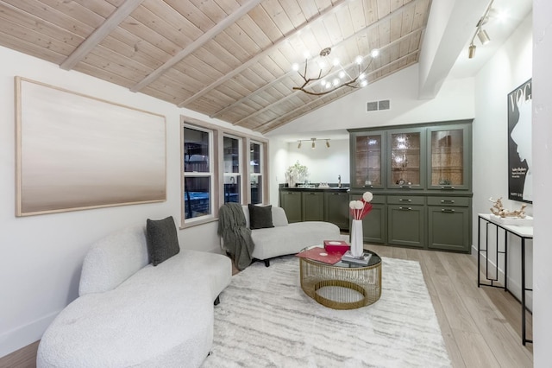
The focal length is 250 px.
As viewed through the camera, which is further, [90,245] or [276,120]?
[276,120]

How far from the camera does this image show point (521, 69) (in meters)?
2.58

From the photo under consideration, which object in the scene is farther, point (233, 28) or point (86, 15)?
point (233, 28)

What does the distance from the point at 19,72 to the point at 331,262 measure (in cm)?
300

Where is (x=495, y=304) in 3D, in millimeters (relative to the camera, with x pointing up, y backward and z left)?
(-1185, -2508, -2162)

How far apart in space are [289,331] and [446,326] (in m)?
1.33

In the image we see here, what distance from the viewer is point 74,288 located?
2275 mm

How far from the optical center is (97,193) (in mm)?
2434

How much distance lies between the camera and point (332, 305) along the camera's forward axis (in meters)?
2.39

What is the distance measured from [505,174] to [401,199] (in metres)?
1.63

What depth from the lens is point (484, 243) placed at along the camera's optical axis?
367 cm

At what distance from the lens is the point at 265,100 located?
4121 millimetres

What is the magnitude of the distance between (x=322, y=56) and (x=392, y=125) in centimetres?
214

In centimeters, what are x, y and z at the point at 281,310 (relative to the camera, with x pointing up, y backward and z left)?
(-118, -238, -5)

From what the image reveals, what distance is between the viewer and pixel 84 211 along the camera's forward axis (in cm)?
236

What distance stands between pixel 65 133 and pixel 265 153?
3.88 metres

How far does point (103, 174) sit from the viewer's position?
8.16 ft

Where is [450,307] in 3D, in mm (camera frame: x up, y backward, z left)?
(-1190, -2465, -1691)

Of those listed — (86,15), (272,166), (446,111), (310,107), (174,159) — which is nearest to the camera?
(86,15)

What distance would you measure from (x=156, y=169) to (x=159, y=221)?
0.75 m

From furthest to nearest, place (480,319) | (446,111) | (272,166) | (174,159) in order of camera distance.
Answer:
(272,166), (446,111), (174,159), (480,319)

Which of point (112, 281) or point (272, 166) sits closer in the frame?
point (112, 281)

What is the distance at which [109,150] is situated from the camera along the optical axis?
2.54 metres
